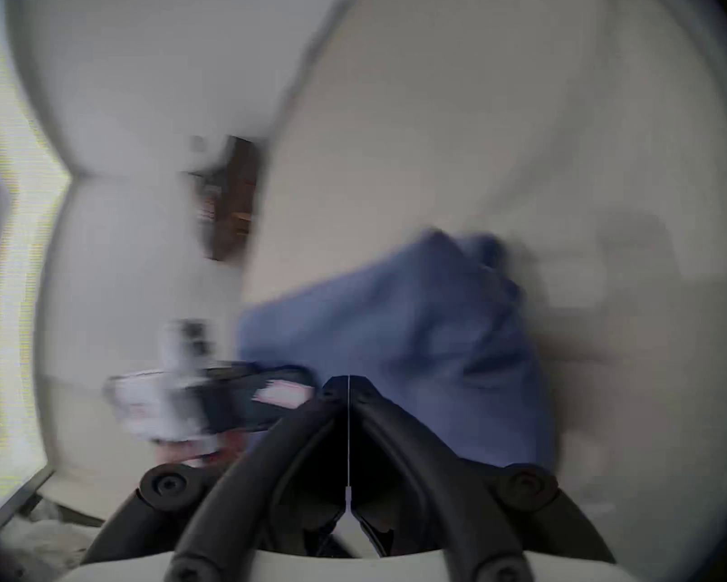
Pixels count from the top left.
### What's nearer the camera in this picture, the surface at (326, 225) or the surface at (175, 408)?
the surface at (175, 408)

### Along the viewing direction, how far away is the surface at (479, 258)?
6.1 inches

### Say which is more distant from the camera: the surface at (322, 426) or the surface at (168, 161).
the surface at (168, 161)

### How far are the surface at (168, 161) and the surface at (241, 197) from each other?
37.0 inches

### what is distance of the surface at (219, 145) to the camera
55.2 inches

